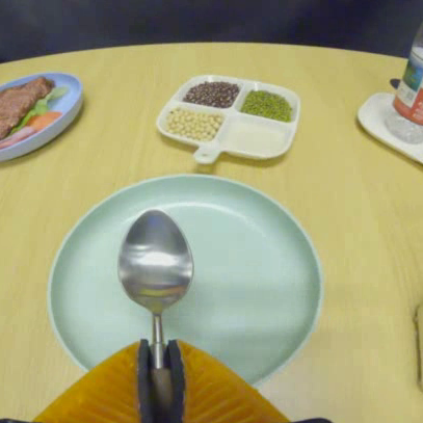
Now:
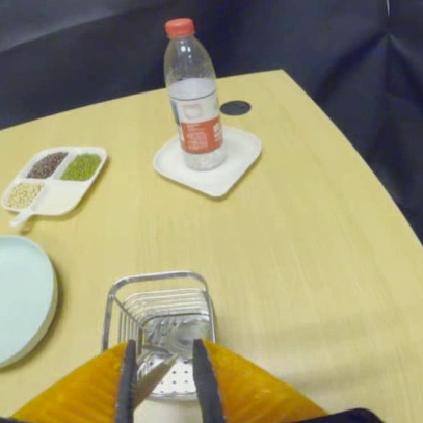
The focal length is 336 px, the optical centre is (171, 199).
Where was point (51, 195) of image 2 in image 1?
[238, 132]
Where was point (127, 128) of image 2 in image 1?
[297, 76]
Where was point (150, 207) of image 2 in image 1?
[371, 170]
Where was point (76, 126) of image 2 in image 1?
[223, 60]
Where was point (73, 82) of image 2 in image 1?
[200, 17]
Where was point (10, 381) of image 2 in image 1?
hidden
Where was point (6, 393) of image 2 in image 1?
hidden
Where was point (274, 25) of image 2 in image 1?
[411, 18]
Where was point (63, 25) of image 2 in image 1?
out of view
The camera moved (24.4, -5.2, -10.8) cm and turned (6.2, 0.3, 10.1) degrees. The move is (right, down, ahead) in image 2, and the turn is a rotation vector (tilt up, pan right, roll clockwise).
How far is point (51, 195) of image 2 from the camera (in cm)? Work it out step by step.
Same point in image 1: (238, 132)
Lens distortion: too large to triangulate
Depth: about 48.6 cm
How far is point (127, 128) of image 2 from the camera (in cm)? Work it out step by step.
Same point in image 1: (297, 76)
Lens distortion: too large to triangulate
Depth: about 61.6 cm
